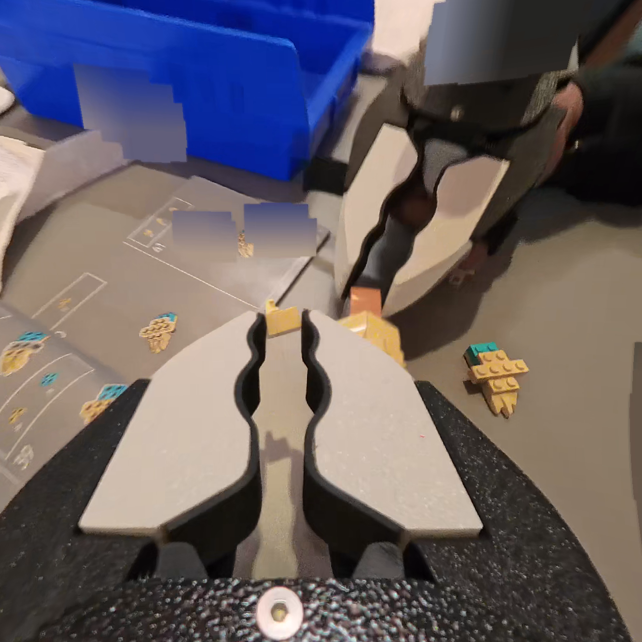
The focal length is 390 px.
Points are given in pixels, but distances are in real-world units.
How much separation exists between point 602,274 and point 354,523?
0.322 m

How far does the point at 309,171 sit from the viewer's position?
351 mm

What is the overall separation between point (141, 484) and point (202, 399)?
0.024 meters

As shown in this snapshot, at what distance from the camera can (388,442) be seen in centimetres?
7.8

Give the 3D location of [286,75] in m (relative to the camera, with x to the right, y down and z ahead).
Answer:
(-0.024, -0.156, 0.262)

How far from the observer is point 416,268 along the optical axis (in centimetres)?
20.5

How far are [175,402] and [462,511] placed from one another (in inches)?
2.39

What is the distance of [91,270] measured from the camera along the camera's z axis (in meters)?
0.256

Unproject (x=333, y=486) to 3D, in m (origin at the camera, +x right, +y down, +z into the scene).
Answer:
(0.002, 0.030, 0.068)

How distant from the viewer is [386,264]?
29.3 centimetres

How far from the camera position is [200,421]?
0.258 ft

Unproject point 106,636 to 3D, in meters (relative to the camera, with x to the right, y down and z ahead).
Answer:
(-0.026, 0.038, 0.042)

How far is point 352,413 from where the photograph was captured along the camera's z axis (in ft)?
0.277

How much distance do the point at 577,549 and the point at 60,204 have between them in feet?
1.181

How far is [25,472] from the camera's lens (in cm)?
15.4

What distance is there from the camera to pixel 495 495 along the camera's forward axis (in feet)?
0.227
